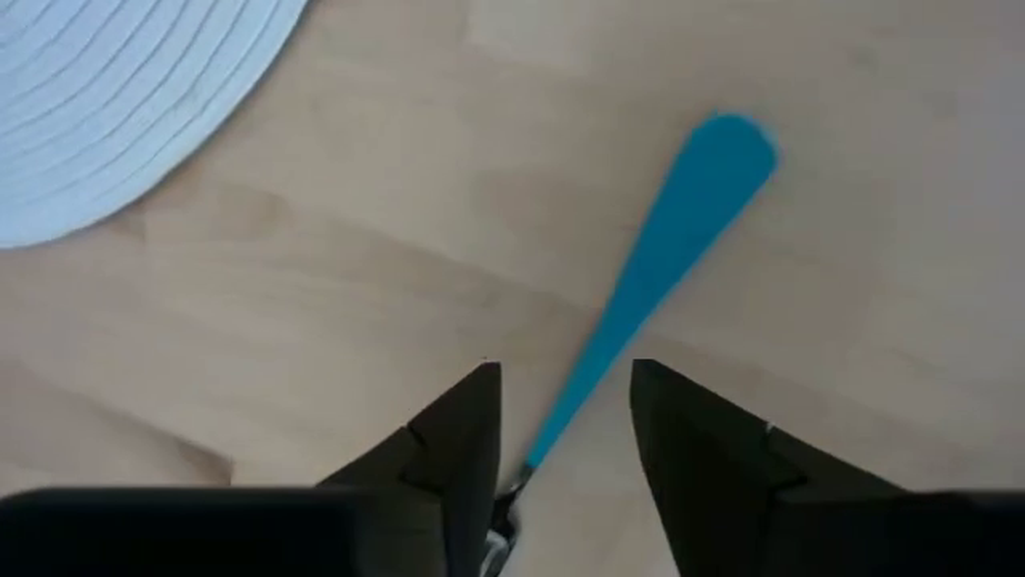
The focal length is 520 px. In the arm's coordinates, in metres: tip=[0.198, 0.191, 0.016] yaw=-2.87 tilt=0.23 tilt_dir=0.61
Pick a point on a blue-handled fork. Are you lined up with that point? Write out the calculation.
Blue-handled fork: pixel (651, 289)
Going straight down, the gripper lands at: (577, 327)
Gap right in the picture: about 0.017 m
Gap up in the picture: about 0.012 m
Picture right, in the arm's axes = (cos(yaw), sin(yaw)) = (cos(-2.87), sin(-2.87)) = (-0.963, -0.268)
Picture up, in the arm's axes = (-sin(yaw), cos(yaw)) = (0.268, -0.963)
Move = gap right * picture right + gap up * picture up = 0.017 * (-0.963, -0.268) + 0.012 * (0.268, -0.963) = (-0.013, -0.016) m
Target = tip + move = (0.198, 0.191) + (-0.013, -0.016) = (0.185, 0.175) m
Distance to move = sqrt((-0.013)^2 + (-0.016)^2) = 0.021 m
Lined up (within 0.02 m)? 0.021 >= 0.02, so no
